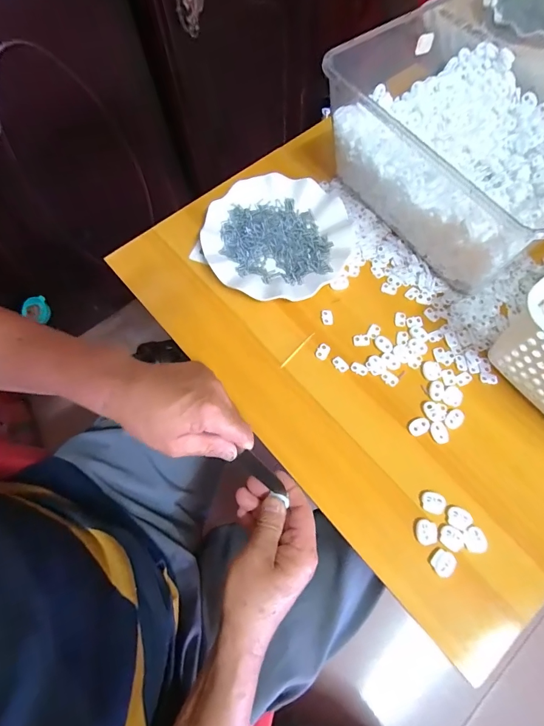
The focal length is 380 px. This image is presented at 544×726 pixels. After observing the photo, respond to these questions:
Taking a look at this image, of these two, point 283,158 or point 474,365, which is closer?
point 474,365

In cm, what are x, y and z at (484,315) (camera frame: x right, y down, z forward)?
(25.2, -5.6, 43.8)

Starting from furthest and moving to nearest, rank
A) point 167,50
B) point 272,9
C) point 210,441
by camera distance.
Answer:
point 272,9
point 167,50
point 210,441

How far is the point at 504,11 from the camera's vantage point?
63.3cm

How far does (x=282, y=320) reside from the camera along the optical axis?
1.473 feet

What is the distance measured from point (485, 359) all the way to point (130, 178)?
2.291 ft

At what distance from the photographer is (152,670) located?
0.328 m

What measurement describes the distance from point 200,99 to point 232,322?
55.0cm

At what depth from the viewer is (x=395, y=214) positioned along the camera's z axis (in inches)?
18.54

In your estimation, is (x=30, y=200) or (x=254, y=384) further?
(x=30, y=200)

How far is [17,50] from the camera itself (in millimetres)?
537

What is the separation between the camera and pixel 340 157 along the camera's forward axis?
1.597ft

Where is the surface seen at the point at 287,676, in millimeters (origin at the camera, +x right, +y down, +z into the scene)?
(17, 329, 382)

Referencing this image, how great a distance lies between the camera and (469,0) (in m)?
0.677

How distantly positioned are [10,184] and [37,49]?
0.642ft

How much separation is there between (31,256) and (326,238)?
566 mm

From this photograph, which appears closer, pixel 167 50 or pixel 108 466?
pixel 108 466

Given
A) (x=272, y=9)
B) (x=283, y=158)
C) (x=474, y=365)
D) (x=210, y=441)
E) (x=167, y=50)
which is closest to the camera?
(x=210, y=441)

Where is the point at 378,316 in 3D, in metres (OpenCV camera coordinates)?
(0.128, -0.055, 0.448)

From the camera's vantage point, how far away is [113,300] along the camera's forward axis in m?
0.911

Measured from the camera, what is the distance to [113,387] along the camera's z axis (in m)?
0.317

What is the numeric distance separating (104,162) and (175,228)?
12.77 inches

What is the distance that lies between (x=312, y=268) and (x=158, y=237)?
20.5cm
